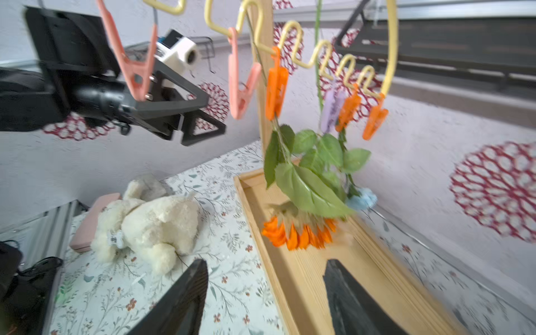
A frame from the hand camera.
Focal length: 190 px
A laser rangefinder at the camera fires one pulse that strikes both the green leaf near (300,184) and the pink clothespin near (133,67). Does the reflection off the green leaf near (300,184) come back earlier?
No
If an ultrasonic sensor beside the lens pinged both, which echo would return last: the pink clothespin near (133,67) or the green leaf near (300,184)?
The green leaf
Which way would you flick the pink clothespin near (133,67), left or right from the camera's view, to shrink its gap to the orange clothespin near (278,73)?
Right
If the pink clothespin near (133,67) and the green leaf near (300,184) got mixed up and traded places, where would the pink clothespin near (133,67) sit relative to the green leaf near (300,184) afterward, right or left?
Right
